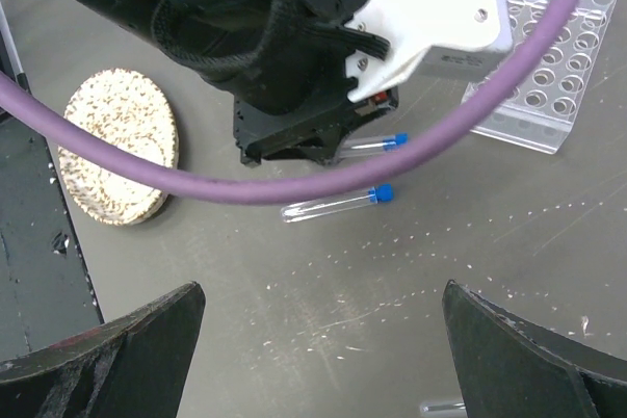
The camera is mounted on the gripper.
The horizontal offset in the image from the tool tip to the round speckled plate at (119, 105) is 197 mm left.
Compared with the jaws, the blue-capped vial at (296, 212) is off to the left.
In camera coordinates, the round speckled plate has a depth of 381 mm.
